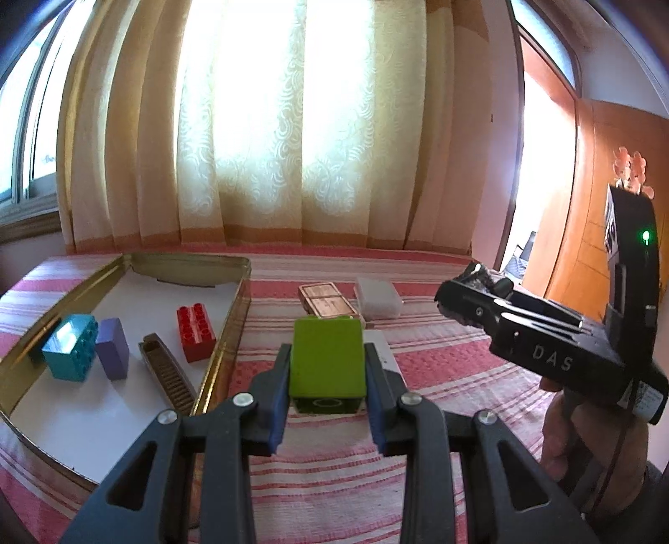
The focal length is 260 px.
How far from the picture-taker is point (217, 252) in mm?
459

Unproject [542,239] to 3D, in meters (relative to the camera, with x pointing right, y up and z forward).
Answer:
(1.413, 0.309, 1.215)

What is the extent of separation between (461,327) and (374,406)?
29.1cm

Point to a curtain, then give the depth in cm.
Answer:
(268,126), 39.6 cm

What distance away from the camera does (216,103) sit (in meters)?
0.362

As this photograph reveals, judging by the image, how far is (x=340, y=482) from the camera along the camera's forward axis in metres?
0.125

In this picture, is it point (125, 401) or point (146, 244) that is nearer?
point (125, 401)

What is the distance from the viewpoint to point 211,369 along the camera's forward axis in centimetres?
13.9

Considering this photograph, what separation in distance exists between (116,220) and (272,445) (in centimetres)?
55.0

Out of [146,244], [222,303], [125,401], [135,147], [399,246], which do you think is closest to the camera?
[125,401]

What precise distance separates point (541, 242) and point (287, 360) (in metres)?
1.843

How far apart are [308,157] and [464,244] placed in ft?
1.676

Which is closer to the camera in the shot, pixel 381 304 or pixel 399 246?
pixel 381 304

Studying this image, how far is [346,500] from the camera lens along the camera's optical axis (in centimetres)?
11.4

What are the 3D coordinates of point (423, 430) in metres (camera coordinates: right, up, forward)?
(0.028, -0.042, 0.062)

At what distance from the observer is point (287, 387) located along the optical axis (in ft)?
0.316

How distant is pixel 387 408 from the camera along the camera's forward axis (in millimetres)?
74

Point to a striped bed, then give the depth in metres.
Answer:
(481, 380), 0.221 metres

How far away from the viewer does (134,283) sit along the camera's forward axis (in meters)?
0.275
